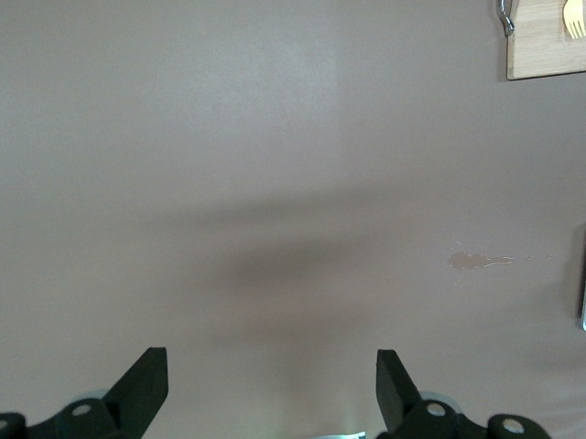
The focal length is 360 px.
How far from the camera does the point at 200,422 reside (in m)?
0.639

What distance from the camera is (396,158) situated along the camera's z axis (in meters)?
0.539

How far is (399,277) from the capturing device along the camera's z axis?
1.931 feet

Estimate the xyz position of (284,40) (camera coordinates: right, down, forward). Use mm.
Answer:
(-16, -254, 489)

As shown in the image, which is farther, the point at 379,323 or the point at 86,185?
the point at 379,323

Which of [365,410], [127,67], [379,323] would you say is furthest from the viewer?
[365,410]

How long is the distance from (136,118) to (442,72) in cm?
44.5

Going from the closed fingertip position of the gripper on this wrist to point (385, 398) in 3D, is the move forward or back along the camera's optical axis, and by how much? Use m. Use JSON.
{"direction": "back", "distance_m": 0.031}

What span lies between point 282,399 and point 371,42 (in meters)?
0.603

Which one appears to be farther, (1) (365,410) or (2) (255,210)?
(1) (365,410)

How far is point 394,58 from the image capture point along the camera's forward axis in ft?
1.649

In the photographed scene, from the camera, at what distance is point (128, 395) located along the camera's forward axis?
0.379 ft

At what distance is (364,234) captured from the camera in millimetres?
567

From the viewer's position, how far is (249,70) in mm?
496

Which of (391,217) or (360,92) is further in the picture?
(391,217)

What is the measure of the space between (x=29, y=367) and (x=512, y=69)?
896mm

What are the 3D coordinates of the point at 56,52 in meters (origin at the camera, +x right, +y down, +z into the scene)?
(-0.324, -0.231, 0.475)

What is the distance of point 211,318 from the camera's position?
0.588 meters

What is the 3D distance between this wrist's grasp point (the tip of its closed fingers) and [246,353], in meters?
0.478

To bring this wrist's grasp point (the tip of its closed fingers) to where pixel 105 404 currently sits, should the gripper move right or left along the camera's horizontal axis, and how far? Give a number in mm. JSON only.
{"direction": "left", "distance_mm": 50}

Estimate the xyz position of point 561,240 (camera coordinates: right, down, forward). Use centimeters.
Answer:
(44.4, 2.8, 58.7)

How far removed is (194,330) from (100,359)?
17.0 cm

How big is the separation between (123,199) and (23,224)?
0.157 meters

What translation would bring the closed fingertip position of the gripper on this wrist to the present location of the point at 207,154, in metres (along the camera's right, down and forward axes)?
(-0.120, -0.164, 0.358)

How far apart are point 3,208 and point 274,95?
43.5cm

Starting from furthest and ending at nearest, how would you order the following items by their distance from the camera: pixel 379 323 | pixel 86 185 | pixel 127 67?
pixel 379 323
pixel 86 185
pixel 127 67

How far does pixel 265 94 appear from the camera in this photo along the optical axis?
506 mm
